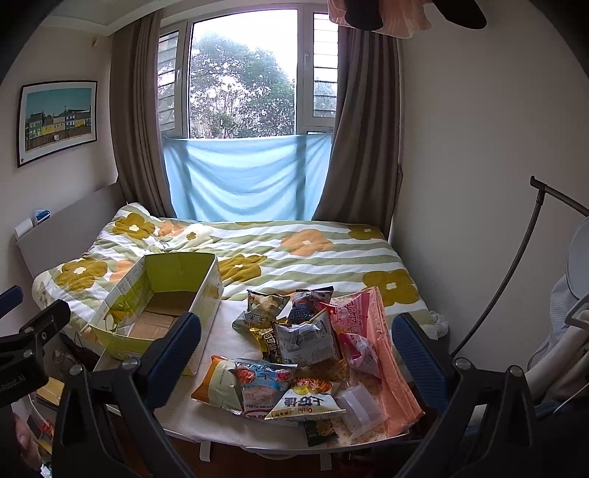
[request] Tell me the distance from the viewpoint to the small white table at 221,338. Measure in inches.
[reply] 18.1 in
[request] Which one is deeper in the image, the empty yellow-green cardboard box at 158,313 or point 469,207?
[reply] point 469,207
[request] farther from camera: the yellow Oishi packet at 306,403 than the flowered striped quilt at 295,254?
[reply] no
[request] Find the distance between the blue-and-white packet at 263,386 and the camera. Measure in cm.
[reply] 30.6 cm
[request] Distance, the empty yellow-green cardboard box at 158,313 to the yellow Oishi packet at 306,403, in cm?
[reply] 44.7 cm
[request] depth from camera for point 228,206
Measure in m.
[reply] 1.619 m
